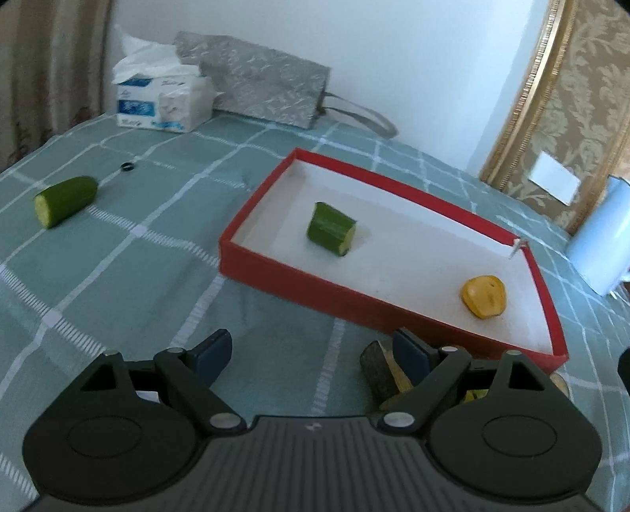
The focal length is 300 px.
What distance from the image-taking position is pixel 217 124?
423mm

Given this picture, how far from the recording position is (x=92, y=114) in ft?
2.541

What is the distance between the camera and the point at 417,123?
700 millimetres

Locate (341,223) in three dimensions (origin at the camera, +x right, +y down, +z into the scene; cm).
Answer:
(2.2, -2.6, 23.7)

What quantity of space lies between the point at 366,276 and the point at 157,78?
389 millimetres

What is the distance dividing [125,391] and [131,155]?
337 millimetres

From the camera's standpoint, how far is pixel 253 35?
0.624 meters

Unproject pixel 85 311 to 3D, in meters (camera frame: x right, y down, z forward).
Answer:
(-0.153, 0.036, 0.152)

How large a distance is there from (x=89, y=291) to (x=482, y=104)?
0.869m

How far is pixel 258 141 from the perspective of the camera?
15.89 inches

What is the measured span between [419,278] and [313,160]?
179mm

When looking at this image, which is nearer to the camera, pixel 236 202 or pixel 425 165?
pixel 236 202

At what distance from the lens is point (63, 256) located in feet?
0.571

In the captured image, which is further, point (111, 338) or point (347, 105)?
point (347, 105)

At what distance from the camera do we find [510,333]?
0.240 metres

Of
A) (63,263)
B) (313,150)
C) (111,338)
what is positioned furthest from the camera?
(313,150)

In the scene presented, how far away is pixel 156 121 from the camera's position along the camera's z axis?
0.354 metres

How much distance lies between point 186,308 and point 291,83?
1.366ft

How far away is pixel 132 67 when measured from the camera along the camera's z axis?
0.308 m

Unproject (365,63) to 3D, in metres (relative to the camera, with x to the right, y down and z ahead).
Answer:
(0.128, -0.491, 0.632)

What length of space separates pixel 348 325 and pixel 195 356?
0.414 feet

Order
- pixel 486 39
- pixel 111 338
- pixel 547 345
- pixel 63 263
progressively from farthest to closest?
pixel 486 39 > pixel 547 345 > pixel 63 263 > pixel 111 338

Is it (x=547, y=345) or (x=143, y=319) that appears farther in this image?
(x=547, y=345)
